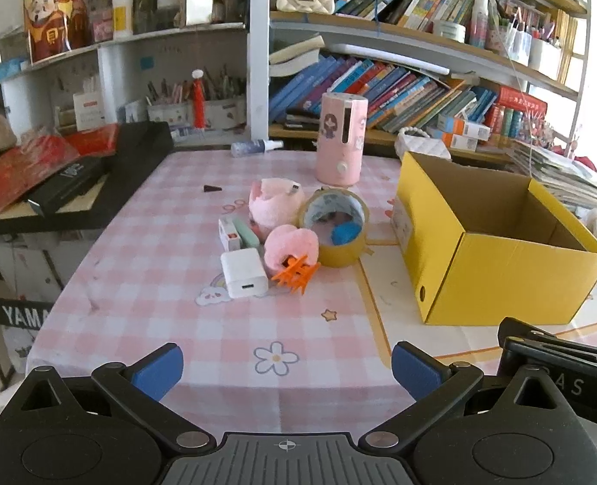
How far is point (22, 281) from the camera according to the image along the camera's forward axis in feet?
3.161

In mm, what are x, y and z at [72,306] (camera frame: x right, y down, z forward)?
(-264, 70, 305)

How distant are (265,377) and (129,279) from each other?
210 mm

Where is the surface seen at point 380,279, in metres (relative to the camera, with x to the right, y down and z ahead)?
(0.099, 0.043, 0.379)

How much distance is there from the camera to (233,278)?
0.332 metres

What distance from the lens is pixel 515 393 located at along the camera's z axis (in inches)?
2.58

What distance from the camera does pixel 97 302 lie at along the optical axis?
1.039 feet

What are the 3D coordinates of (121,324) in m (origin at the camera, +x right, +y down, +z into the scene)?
(-0.185, 0.083, 0.294)

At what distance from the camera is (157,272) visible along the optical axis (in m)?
0.366

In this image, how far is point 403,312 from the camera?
1.103 ft

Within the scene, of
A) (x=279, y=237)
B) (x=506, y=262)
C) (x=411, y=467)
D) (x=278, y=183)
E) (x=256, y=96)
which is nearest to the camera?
(x=411, y=467)

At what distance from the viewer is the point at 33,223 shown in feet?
1.517

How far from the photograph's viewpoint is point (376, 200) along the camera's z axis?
21.72 inches

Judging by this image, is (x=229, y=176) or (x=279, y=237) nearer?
(x=279, y=237)

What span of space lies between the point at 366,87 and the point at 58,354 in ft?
2.649

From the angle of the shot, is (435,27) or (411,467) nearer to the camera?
(411,467)

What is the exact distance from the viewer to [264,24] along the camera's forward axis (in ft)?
1.878

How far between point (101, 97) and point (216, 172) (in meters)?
0.468

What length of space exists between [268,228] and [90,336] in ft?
0.821

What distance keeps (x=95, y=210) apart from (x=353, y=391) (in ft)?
1.608

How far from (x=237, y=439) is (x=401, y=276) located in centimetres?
35.7

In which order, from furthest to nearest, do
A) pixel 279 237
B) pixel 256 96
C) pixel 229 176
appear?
pixel 256 96, pixel 229 176, pixel 279 237

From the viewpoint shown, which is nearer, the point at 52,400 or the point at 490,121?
the point at 52,400
